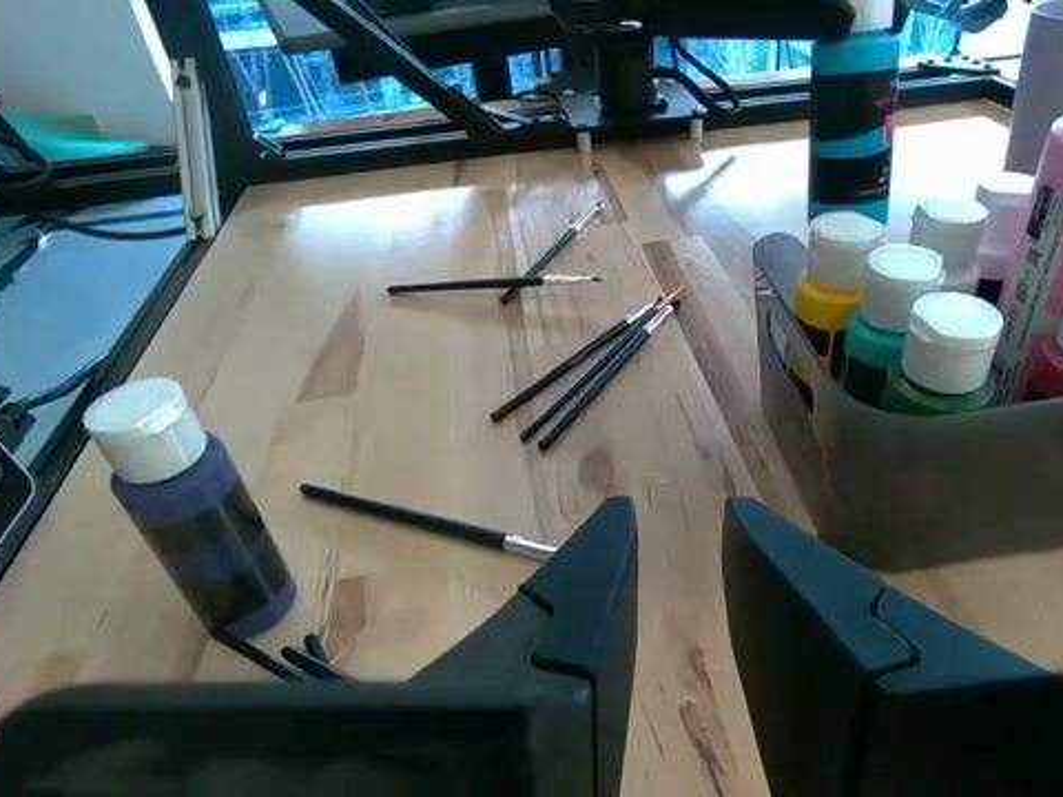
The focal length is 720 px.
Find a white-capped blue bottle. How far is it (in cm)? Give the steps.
Position in the image: (855, 58)
Opposite edges: (814, 107), (894, 112)
Apparent span = sqrt((894 - 814)^2 + (112 - 107)^2) = 80 px
Actual span ≈ 3.1 cm
Distance = focal length * actual span / apparent span = 720 * 3.1 / 80 = 27.9 cm
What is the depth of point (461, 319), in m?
0.44
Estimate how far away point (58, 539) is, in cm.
30.9
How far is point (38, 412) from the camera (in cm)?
35.6
